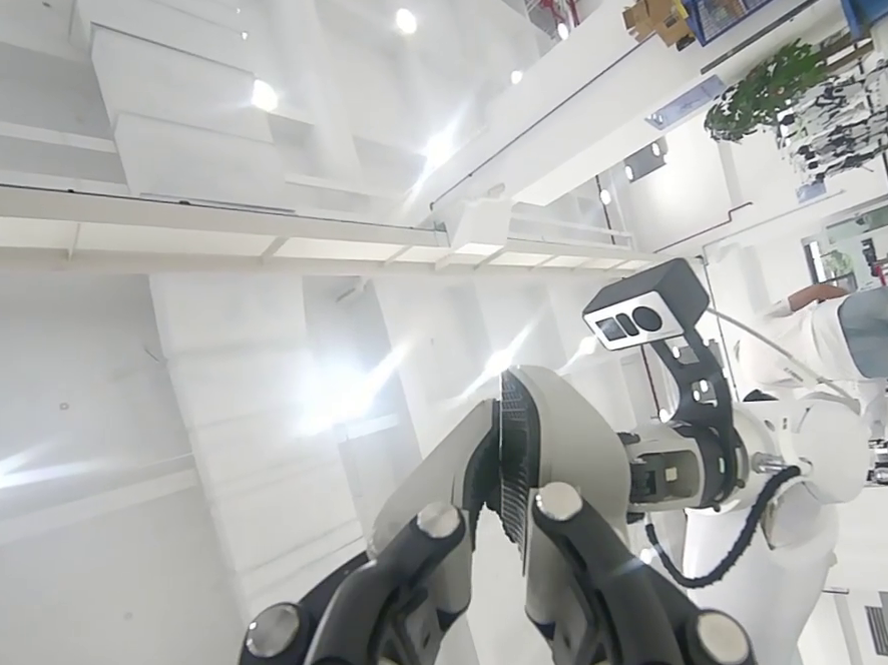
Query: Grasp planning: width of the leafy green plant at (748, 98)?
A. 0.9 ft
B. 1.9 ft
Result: B
